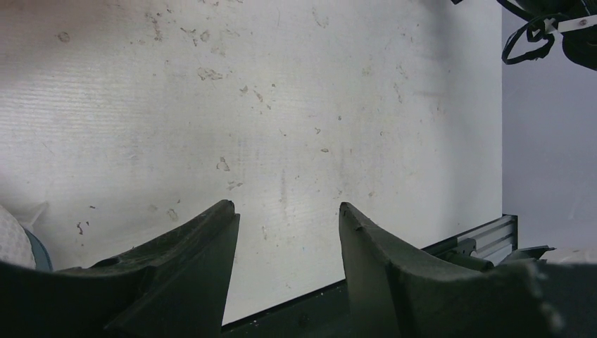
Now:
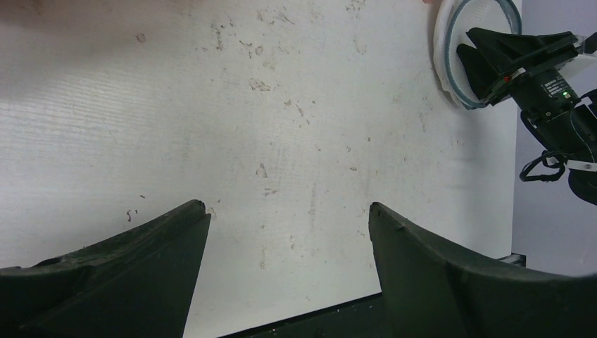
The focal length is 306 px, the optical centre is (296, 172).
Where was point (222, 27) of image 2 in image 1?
[159, 15]
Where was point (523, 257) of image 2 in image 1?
[515, 217]
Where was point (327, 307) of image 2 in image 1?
[309, 292]
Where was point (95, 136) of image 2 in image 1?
[27, 150]
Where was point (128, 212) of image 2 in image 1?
[78, 225]
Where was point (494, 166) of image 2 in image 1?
[479, 130]
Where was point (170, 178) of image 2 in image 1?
[120, 184]
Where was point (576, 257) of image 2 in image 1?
[566, 213]
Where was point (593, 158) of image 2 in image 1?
moved
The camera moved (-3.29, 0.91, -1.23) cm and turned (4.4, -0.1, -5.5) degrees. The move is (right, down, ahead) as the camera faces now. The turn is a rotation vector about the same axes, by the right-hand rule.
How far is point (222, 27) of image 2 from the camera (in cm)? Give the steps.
Match in image 1: (159, 15)
Lens distortion: small
Without the rotation = (159, 15) rotated by (-4.4, 0.1, 5.5) degrees = (179, 32)
Parallax in x = 179 - 222 = -43 px
Pixels from centre = 179 - 296 = -117 px
Depth = (focal length · move right - pixels from centre · move ahead) / parallax = (306 · (-3.29) - (-117) · (-1.23)) / (-43) = (-1006.74 - 143.91) / (-43) = -1150.65 / (-43) = 26.8 cm
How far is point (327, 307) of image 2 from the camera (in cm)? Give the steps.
Match in image 1: (309, 292)
Lens distortion: small
Without the rotation = (309, 292) rotated by (-4.4, 0.1, 5.5) degrees = (297, 321)
Parallax in x = 297 - 327 = -30 px
Pixels from centre = 297 - 296 = 1 px
Depth = (focal length · move right - pixels from centre · move ahead) / parallax = (306 · (-3.29) - 1 · (-1.23)) / (-30) = (-1006.74 - (-1.23)) / (-30) = -1005.51 / (-30) = 33.5 cm
